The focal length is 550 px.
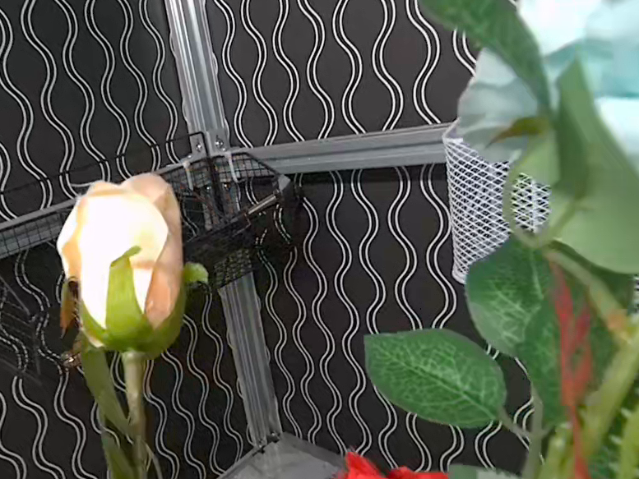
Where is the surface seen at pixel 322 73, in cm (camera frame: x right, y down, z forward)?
(-0.5, -17.2, 65.2)

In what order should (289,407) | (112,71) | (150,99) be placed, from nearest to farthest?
(112,71) < (150,99) < (289,407)

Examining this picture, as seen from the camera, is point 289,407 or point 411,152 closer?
point 411,152

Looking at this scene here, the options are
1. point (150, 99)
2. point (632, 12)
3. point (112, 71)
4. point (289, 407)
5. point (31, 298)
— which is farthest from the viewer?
point (289, 407)

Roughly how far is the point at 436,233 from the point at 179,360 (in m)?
0.370

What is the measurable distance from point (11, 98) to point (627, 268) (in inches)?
23.11

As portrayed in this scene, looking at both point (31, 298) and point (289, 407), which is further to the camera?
point (289, 407)

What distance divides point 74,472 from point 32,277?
0.783ft

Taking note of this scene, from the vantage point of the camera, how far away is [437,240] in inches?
24.88

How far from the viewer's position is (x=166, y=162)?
71.7 cm

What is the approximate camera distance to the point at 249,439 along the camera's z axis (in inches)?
34.07

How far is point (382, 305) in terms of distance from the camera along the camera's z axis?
2.291 feet

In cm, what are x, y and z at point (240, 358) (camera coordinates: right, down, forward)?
(-12.6, 17.1, 83.4)

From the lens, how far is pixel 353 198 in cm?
67.9

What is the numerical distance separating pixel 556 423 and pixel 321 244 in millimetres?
594

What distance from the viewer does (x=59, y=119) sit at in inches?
23.18

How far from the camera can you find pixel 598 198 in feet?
0.393

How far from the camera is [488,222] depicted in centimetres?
43.7

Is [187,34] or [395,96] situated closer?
[395,96]

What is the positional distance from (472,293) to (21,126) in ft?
1.774

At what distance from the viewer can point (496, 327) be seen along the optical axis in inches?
6.63

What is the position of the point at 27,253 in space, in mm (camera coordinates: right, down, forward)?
(-324, 13, 558)

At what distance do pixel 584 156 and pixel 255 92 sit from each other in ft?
2.070
